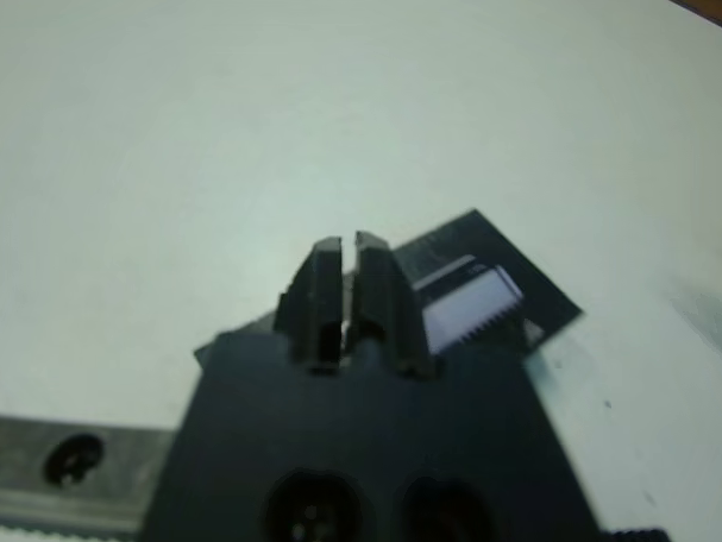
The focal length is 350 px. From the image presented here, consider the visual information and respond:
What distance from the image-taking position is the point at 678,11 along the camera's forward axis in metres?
0.483

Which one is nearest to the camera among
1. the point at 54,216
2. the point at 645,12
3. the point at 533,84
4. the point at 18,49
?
the point at 54,216

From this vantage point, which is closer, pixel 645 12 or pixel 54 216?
pixel 54 216

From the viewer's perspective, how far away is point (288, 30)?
0.282 metres

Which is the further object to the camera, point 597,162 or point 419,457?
point 597,162

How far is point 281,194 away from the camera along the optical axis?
0.184 meters

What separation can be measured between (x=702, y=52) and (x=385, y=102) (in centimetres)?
42.6

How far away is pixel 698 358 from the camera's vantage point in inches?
5.93

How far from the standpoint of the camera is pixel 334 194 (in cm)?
19.1

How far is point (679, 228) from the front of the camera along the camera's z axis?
20.4cm

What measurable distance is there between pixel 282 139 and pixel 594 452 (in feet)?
0.686

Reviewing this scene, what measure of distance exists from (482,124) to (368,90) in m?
0.084

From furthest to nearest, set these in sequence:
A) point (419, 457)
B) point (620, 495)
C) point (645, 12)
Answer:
point (645, 12), point (620, 495), point (419, 457)

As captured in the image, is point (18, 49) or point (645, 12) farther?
point (645, 12)

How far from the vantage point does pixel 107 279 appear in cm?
13.9

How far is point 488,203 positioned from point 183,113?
18.7cm

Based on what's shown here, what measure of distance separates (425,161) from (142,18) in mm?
248

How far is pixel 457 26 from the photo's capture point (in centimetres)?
33.2

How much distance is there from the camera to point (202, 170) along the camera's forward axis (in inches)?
7.21

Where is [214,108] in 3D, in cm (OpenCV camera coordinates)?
(-9.1, -10.1, 21.5)

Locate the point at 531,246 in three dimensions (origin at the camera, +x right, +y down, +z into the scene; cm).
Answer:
(8.6, -1.2, 18.1)

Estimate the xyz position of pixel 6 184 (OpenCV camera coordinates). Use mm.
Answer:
(-170, -42, 158)
